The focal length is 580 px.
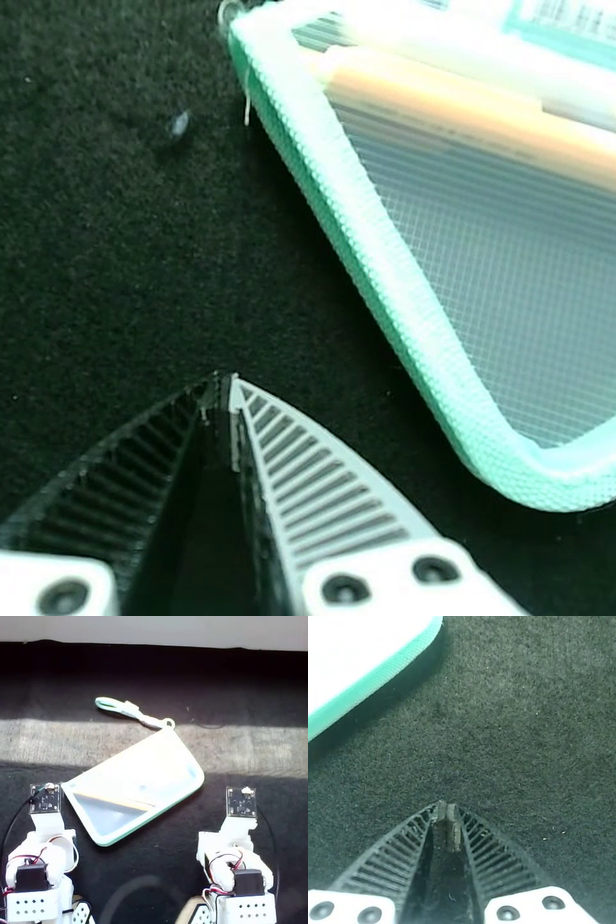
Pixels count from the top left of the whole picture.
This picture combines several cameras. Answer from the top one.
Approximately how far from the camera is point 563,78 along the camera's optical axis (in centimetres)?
15.8

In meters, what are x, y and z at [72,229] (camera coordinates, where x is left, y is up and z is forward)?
(0.064, 0.021, 0.155)

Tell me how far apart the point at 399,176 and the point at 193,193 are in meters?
0.055

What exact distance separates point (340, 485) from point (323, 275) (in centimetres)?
7.1

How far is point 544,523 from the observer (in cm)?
14.7

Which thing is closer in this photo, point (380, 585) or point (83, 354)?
point (380, 585)

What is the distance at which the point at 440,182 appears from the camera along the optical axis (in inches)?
6.04

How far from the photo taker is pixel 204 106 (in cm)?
16.0

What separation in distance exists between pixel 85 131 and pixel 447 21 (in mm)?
102

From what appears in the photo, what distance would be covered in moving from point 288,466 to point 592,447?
0.083 metres

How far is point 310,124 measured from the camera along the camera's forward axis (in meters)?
0.148

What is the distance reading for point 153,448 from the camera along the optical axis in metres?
0.107

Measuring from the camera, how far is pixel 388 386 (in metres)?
0.151

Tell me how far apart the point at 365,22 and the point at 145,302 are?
0.312 ft

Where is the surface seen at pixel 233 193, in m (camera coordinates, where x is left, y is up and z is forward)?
(0.020, 0.031, 0.157)

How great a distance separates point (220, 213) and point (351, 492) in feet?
0.292

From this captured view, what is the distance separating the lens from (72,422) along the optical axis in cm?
14.9

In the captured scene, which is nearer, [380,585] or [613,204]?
[380,585]

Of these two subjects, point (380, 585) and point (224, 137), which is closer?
point (380, 585)

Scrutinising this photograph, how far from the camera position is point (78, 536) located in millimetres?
84

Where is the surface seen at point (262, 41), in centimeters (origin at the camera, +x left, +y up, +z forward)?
(1.2, 6.8, 15.1)
